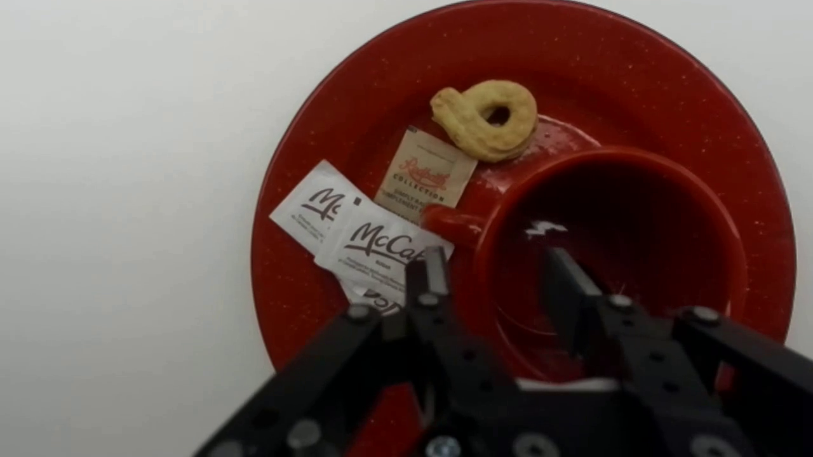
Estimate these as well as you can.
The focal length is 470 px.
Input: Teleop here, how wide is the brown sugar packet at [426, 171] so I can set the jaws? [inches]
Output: The true width of the brown sugar packet at [426, 171] is 1.6 in.
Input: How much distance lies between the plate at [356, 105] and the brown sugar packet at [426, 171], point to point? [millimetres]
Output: Straight-line distance, the plate at [356, 105] to the brown sugar packet at [426, 171]: 51 mm.
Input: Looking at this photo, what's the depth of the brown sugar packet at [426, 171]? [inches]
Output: In this image, the depth of the brown sugar packet at [426, 171] is roughly 9.7 in.
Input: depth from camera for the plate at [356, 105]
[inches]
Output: Looking through the camera, the plate at [356, 105] is about 9.7 in away.
